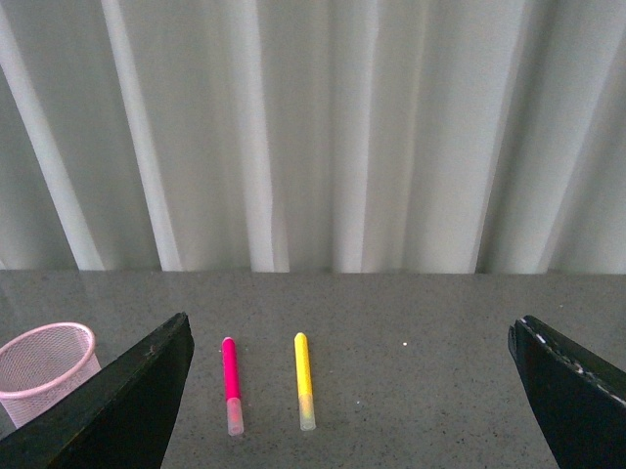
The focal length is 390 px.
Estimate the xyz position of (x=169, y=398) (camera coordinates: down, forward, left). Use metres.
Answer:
(0.036, 0.088, 0.033)

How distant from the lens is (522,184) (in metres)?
0.591

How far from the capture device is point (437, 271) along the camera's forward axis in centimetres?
67.3

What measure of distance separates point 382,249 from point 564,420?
0.588 m

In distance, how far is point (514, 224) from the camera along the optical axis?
0.623 m

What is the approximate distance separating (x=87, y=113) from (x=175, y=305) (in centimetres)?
30.9

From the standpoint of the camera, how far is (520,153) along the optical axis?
1.883ft

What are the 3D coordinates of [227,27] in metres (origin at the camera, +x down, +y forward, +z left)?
(-0.271, 0.496, 0.110)

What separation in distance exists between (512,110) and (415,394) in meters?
0.406

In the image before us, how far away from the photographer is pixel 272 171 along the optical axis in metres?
0.561

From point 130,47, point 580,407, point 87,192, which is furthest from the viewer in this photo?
point 87,192

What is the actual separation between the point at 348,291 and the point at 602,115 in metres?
0.423

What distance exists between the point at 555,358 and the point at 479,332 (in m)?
0.481

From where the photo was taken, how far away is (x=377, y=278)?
0.636 meters

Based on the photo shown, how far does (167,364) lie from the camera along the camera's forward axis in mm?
86

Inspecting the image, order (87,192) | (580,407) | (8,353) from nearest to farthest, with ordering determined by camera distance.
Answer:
1. (580,407)
2. (8,353)
3. (87,192)

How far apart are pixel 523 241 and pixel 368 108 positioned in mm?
338

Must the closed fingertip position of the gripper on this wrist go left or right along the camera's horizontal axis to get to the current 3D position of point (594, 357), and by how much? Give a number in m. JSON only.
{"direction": "right", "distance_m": 0.050}

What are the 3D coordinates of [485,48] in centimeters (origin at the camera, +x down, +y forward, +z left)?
(-24.4, 49.2, -22.0)

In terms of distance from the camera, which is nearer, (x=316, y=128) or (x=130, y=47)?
(x=130, y=47)

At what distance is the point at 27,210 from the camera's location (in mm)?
645

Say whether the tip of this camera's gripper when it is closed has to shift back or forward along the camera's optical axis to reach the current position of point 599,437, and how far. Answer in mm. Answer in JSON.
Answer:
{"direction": "back", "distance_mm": 28}

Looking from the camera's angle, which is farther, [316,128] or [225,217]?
[225,217]

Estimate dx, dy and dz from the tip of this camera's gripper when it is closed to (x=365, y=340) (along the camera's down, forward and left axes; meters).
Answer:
(0.110, 0.410, -0.060)

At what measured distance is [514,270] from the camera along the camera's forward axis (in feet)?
2.153

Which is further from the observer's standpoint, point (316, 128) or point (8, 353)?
point (316, 128)

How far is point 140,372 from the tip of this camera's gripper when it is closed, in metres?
0.049
